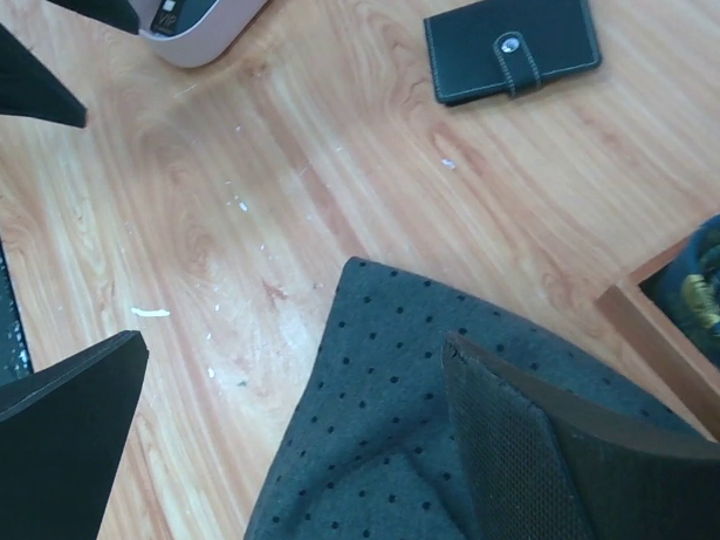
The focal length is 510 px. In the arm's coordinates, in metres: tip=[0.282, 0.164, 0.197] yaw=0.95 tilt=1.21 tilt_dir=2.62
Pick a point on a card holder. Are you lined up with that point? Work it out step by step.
Card holder: at (506, 43)
Going straight down, the gripper lands at: (364, 394)
Offset right in the image ≈ 0.103 m
Offset up in the image ≈ 0.225 m
Image right, in the arm's axes = (cos(yaw), sin(yaw)) = (cos(0.95), sin(0.95)) = (0.582, 0.813)
Image up, in the arm's axes = (-sin(yaw), cos(yaw)) = (-0.813, 0.582)
Move = offset right · image right + offset up · image up = 0.103 · (0.582, 0.813) + 0.225 · (-0.813, 0.582) = (-0.123, 0.215) m
New position = tip + move = (0.282, 0.164) + (-0.123, 0.215) = (0.159, 0.379) m
Length of the move = √((-0.123)² + 0.215²) = 0.248 m
Lined up (within 0.02 m)? 0.248 ≥ 0.02, so no
